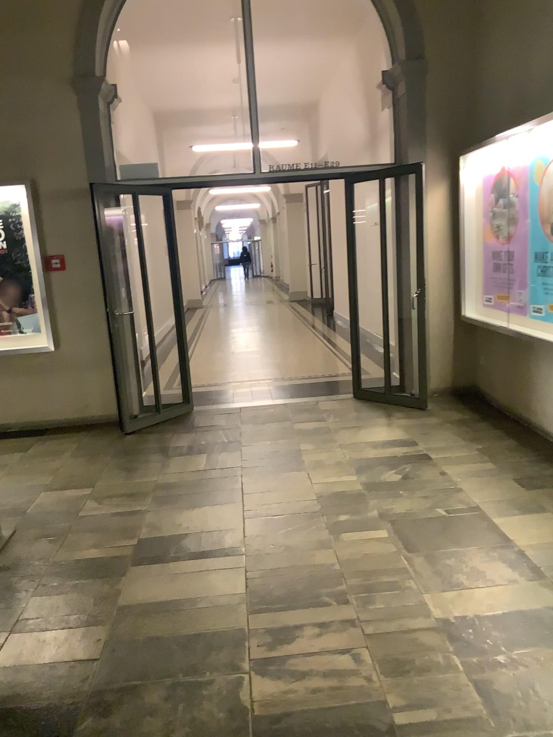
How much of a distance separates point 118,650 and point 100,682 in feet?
0.60

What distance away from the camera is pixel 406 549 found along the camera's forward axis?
3045 mm

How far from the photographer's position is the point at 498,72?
457 centimetres

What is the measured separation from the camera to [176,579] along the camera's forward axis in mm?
2912

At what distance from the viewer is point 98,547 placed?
3.28 metres

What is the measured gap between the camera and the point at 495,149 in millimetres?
4566

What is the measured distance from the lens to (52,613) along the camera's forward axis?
270 centimetres

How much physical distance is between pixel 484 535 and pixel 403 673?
45.3 inches

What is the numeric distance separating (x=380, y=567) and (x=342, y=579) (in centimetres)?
20

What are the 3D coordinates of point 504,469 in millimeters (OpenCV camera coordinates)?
(1485, 707, 3975)

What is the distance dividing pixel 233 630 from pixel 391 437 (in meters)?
2.59

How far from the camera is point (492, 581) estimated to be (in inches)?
107

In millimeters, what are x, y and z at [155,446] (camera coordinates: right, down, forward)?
(-961, 689, 4914)

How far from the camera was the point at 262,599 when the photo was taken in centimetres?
270

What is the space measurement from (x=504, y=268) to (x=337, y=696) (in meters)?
3.64

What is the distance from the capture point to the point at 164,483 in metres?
4.12

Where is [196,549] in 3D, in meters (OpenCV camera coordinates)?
(-0.41, 0.99, 3.18)

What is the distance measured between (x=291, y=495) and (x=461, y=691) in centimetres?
184
